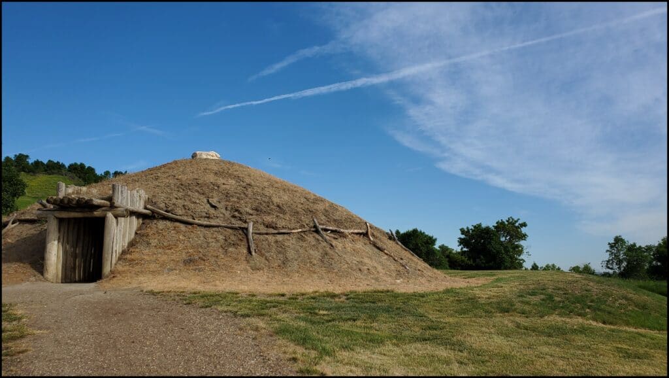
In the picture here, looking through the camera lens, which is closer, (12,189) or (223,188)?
(223,188)

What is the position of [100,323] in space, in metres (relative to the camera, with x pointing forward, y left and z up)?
(8.38, 4.72, -2.71)

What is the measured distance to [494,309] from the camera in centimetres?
1194

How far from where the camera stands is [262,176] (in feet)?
80.6

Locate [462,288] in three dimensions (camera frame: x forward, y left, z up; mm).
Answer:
(16875, -5202, -4031)

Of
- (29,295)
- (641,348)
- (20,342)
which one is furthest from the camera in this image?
(29,295)

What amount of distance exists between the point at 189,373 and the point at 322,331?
10.5 ft

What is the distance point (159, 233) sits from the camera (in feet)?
55.1

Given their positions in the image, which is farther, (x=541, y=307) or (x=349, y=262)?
(x=349, y=262)

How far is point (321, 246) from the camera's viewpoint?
1884cm

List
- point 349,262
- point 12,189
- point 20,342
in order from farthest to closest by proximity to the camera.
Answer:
point 12,189 → point 349,262 → point 20,342

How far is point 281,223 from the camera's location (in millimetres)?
19359

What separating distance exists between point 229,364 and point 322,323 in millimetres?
3335

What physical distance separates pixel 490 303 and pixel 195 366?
961 cm

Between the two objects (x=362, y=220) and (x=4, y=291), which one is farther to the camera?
(x=362, y=220)

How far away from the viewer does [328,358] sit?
6.60m

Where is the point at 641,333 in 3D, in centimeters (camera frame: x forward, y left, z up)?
(1041, -773, -362)

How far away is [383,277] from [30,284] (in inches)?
503

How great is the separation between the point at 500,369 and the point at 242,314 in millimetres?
5508

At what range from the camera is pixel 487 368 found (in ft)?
21.6

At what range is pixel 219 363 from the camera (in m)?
6.16

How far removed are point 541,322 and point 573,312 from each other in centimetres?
214

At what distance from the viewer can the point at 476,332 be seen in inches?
358
